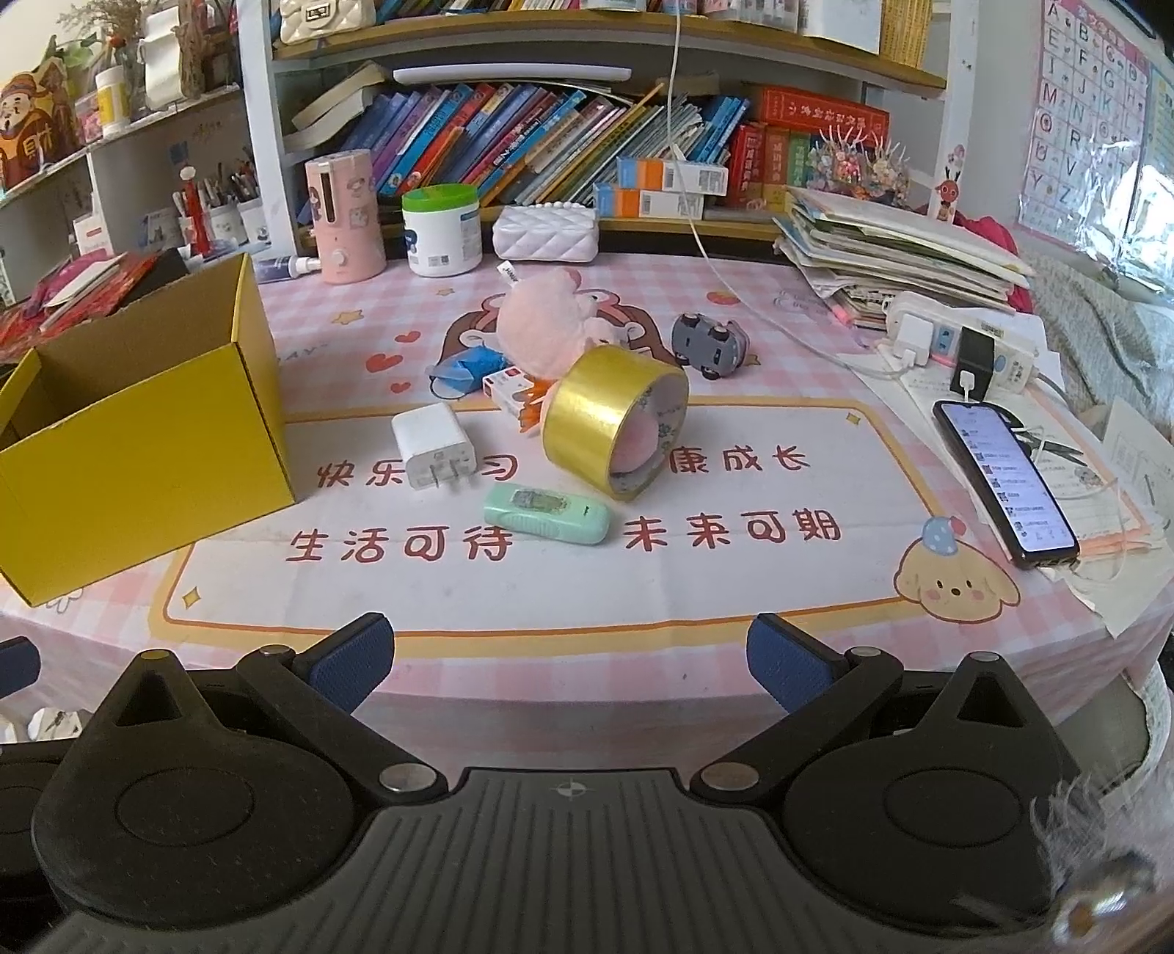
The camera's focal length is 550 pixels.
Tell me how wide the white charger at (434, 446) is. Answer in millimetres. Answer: 42 millimetres
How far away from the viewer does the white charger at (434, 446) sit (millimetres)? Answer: 325 millimetres
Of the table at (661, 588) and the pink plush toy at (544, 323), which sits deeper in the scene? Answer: The pink plush toy
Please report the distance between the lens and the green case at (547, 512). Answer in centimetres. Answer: 29.4 centimetres
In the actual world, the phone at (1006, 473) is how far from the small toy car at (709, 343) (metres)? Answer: 0.261 metres
